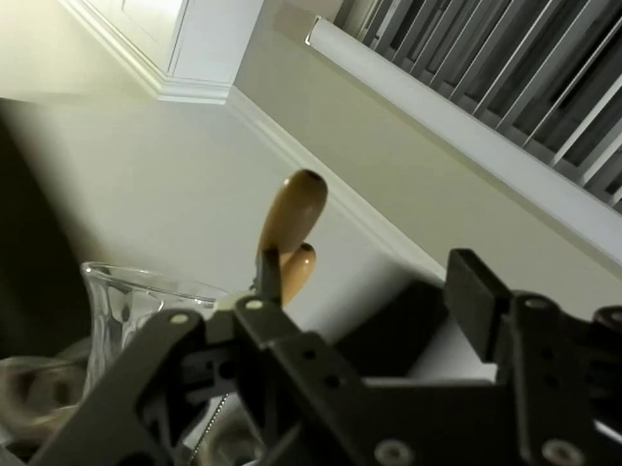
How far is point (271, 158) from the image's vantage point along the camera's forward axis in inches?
65.61

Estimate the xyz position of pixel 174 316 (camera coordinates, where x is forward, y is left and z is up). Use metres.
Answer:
(0.113, 0.033, -0.020)

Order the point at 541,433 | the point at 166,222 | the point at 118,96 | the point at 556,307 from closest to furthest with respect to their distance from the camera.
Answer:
1. the point at 541,433
2. the point at 556,307
3. the point at 166,222
4. the point at 118,96

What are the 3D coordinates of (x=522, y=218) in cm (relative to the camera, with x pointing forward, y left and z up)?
(133.8, -57.5, 4.0)

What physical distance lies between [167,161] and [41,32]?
833 millimetres

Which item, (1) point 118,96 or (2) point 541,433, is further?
(1) point 118,96

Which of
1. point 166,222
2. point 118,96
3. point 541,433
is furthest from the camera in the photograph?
point 118,96

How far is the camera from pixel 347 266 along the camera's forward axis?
140.0cm

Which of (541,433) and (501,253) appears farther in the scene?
(501,253)

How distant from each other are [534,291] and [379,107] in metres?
0.72

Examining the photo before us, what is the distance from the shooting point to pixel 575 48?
1.24 metres

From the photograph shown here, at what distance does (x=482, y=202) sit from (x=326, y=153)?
58.6cm

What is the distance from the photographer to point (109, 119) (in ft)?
4.61

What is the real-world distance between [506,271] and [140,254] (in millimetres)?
1003

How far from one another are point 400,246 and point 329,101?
57.0cm

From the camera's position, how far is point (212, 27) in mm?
1679

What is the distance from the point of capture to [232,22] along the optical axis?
172.0 centimetres

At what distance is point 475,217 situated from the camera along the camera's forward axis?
1423 millimetres

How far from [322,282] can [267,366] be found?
120.1 centimetres

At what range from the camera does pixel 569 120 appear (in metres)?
1.28

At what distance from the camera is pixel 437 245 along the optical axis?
1516 mm

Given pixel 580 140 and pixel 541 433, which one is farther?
pixel 580 140

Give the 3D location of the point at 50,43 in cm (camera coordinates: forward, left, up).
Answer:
(164.1, 92.7, 67.8)
